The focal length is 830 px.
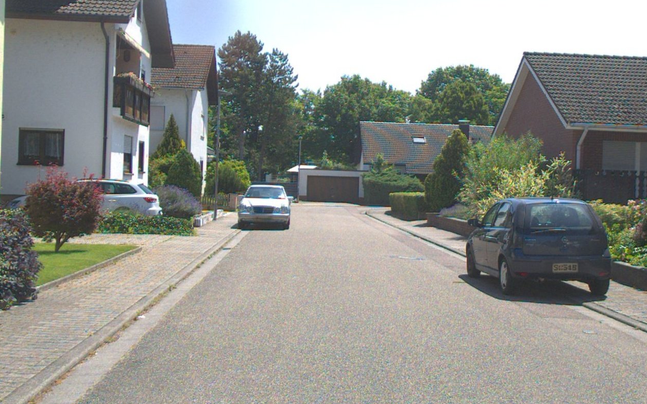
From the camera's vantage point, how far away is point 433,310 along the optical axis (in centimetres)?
1000

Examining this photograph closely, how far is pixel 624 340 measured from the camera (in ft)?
28.3

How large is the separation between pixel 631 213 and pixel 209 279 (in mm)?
9222

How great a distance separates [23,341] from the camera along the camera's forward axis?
769cm

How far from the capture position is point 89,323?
341 inches

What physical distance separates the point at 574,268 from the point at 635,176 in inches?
693

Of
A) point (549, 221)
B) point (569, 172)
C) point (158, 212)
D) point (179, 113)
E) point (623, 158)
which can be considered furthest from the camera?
point (179, 113)

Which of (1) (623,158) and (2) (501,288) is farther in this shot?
(1) (623,158)

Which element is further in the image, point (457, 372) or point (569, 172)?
point (569, 172)

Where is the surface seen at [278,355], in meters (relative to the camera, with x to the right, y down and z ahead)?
(-0.39, 1.30, 7.41)

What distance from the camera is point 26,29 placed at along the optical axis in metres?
27.5

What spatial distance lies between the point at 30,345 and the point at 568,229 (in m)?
7.78

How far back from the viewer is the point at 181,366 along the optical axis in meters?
6.94

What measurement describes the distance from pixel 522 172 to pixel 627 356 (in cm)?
1853

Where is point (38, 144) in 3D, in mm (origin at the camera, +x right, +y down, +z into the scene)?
(-9486, -1845, 28042)

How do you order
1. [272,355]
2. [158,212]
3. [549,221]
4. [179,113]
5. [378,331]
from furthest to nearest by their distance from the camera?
[179,113] > [158,212] > [549,221] > [378,331] > [272,355]

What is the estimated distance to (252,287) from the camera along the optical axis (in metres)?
12.0

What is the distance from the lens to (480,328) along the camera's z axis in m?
8.88

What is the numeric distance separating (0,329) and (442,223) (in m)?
26.0

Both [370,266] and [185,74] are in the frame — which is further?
[185,74]

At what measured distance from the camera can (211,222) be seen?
2894cm

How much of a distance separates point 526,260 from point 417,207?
2752 centimetres

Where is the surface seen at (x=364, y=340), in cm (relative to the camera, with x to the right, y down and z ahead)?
(39, 126, 793)
